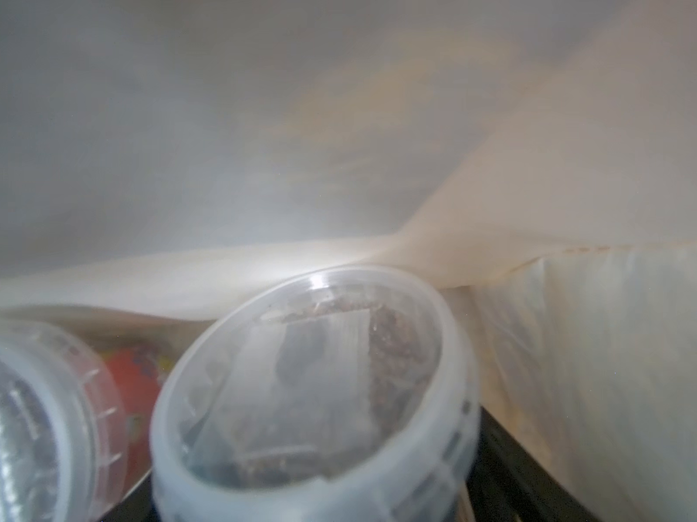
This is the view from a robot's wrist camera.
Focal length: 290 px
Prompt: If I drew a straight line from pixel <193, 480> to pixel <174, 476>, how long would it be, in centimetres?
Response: 0.7

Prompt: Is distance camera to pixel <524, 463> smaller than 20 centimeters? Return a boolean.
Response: True

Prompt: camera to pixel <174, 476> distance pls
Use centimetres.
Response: 6.7

